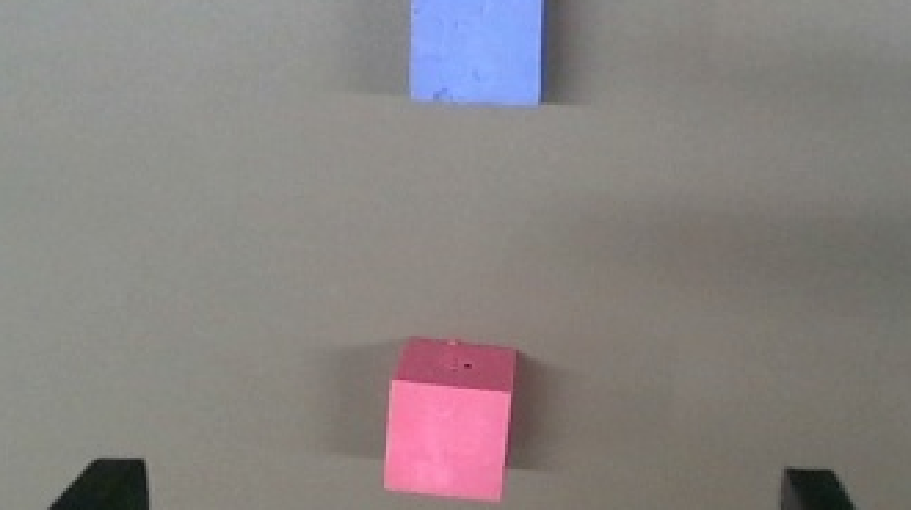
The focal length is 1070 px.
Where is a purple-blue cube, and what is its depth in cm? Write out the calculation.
Pixel: (478, 39)
Endpoints: (410, 38), (548, 44)
Size in the image = √((548 − 410)² + (44 − 38)²) = 138 px
True size ≈ 6.5 cm
Depth = focal length × true size ÷ size in the image = 1070 × 6.5 ÷ 138 = 50.4 cm
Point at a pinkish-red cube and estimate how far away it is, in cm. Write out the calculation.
Pixel: (456, 420)
Endpoints: (442, 498), (457, 342)
Size in the image = √((457 − 442)² + (498 − 342)²) = 157 px
True size ≈ 8.0 cm
Depth = focal length × true size ÷ size in the image = 1070 × 8.0 ÷ 157 = 54.5 cm
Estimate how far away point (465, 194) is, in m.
0.575
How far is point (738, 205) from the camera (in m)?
0.572
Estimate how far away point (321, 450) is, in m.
0.600
